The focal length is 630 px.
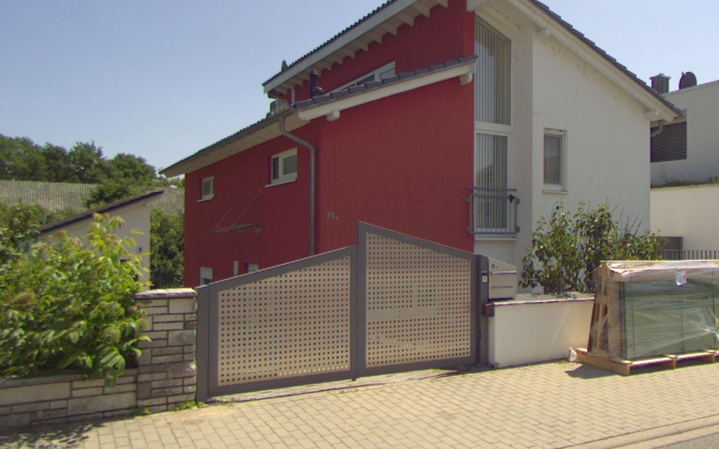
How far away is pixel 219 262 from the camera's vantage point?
16538 millimetres

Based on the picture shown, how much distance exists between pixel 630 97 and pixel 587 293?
7799mm

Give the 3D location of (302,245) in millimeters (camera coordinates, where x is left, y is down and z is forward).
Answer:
(1020, 366, 11512)

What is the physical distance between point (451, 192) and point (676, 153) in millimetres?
14974

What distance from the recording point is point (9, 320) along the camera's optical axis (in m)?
5.56

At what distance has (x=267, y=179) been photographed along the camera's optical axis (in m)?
13.5

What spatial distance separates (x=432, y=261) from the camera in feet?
22.6

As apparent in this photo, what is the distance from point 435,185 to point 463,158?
33.9 inches

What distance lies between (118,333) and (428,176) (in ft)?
24.5

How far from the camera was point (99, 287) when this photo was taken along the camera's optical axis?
5330 mm

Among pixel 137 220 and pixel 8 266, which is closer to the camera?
pixel 8 266

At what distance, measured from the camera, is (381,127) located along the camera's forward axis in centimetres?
1150

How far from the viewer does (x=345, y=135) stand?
11178mm

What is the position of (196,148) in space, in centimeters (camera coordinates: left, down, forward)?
(401, -181, 1602)

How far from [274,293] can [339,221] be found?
16.6 feet

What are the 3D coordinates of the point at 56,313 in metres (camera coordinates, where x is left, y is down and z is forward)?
(2.52, 0.71, 5.51)

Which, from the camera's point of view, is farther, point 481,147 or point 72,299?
point 481,147

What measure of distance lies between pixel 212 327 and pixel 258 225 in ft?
26.3

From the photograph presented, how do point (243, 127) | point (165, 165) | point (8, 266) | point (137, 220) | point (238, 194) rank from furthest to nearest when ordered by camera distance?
point (137, 220)
point (165, 165)
point (238, 194)
point (243, 127)
point (8, 266)

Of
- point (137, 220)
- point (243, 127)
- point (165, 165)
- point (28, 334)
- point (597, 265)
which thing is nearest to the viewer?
point (28, 334)

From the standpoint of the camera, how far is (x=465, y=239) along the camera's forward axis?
12.3 metres

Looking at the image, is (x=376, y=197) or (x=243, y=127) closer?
(x=376, y=197)

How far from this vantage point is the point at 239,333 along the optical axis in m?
5.90
